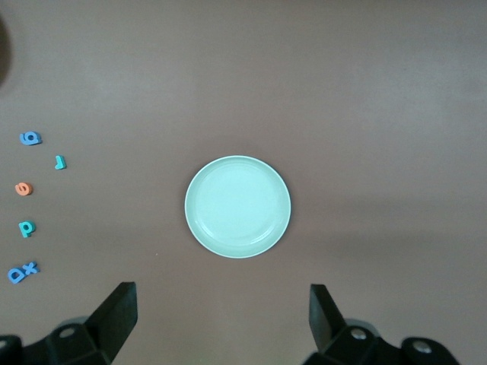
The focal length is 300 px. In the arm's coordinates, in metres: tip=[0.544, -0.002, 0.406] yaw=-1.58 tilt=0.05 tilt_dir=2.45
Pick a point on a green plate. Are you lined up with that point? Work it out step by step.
Green plate: at (237, 204)
Where the gripper would land: (244, 182)
Offset right in the picture ≈ -0.013 m
Offset up in the picture ≈ -0.043 m
Picture right, in the arm's axes = (cos(yaw), sin(yaw)) = (cos(-1.58), sin(-1.58)) = (-0.009, -1.000)
Picture up, in the arm's axes = (-sin(yaw), cos(yaw)) = (1.000, -0.009)
Move = offset right × picture right + offset up × picture up = -0.013 × (-0.009, -1.000) + (-0.043) × (1.000, -0.009) = (-0.043, 0.013) m
New position = tip + move = (0.544, -0.002) + (-0.043, 0.013) = (0.501, 0.011) m
Distance to move = √((-0.043)² + 0.013²) = 0.045 m
Lined up (within 0.02 m)? 0.045 ≥ 0.02, so no
